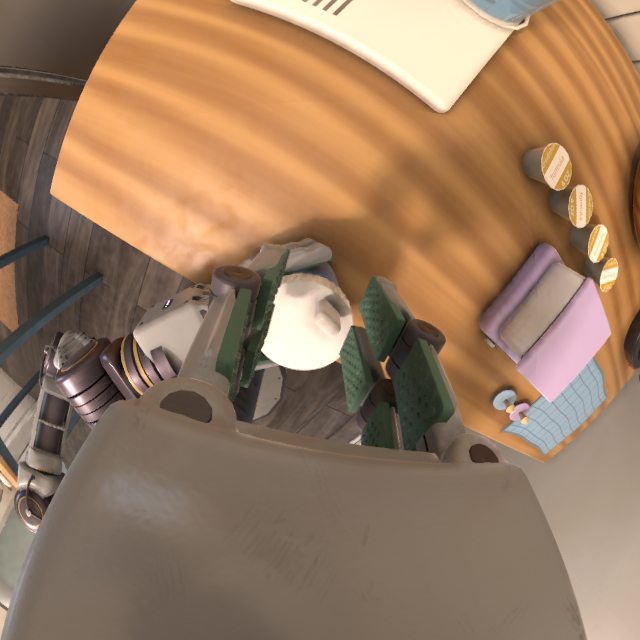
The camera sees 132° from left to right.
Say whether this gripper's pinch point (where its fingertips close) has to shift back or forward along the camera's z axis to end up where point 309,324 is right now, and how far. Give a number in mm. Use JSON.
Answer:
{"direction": "forward", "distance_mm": 53}

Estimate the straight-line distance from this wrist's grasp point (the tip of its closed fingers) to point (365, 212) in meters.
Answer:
0.150

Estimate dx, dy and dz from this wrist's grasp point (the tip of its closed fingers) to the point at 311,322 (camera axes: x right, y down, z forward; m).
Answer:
(-0.004, 0.001, 0.052)

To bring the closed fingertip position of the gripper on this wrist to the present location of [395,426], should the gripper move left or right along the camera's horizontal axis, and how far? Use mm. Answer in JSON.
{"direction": "right", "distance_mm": 28}

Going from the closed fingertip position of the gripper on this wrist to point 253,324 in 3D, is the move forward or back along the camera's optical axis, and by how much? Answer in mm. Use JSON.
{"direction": "back", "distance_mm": 32}

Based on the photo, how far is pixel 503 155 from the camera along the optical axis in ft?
0.651

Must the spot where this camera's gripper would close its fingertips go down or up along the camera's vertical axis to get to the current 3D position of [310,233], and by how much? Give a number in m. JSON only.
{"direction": "up", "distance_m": 0.080}

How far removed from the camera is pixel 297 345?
0.190 metres

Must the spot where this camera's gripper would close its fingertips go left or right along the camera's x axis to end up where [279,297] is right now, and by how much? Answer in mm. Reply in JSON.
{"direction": "left", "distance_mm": 24}

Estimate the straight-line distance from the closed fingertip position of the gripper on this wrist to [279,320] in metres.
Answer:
0.057

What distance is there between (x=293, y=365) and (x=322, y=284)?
65 millimetres

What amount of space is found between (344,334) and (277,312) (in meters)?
0.047

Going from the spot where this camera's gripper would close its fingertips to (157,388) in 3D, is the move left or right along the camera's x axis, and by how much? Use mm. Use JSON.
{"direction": "left", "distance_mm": 24}

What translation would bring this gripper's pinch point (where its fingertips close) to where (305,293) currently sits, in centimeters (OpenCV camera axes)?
(-0.7, -1.7, 4.3)

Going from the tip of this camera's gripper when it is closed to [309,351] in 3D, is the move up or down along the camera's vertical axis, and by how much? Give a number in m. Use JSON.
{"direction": "down", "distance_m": 0.021}

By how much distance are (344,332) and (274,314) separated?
4.8 cm

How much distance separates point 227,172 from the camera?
0.704 feet

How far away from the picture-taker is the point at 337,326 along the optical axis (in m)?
0.159

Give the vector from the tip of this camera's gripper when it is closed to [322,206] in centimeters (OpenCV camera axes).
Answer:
(0.4, -10.2, 10.3)

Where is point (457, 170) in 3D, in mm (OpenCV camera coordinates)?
(128, -140, 211)
